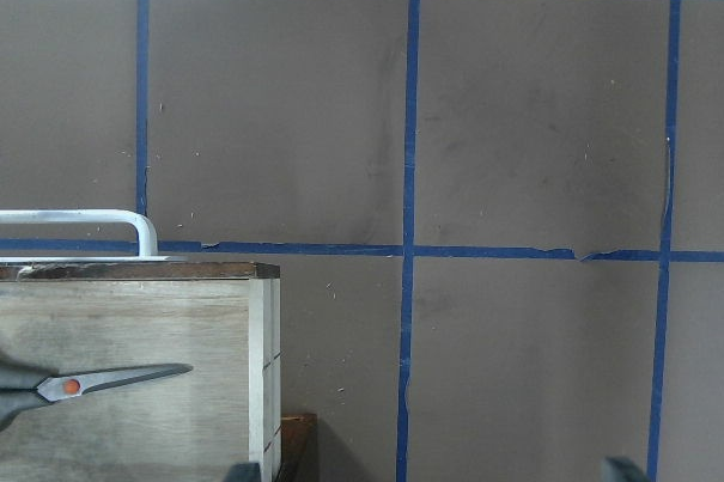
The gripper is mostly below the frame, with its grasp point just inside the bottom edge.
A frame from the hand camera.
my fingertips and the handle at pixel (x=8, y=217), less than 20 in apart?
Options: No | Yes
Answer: Yes
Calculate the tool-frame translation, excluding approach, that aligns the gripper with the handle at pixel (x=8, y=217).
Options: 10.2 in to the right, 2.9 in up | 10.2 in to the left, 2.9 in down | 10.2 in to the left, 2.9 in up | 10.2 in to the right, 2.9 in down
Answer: 10.2 in to the left, 2.9 in up
